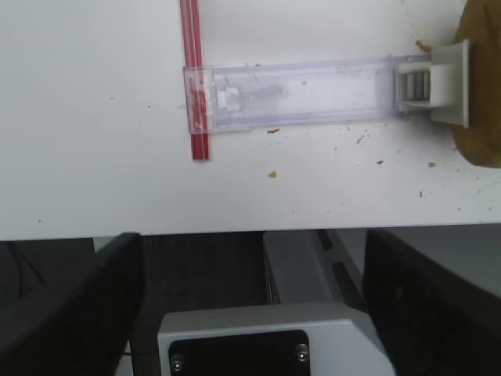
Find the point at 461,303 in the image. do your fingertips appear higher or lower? In the image, the fingertips appear higher than the point at 461,303.
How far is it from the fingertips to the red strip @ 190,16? Something like 0.157 m.
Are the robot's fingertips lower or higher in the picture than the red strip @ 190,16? The robot's fingertips are lower in the picture.
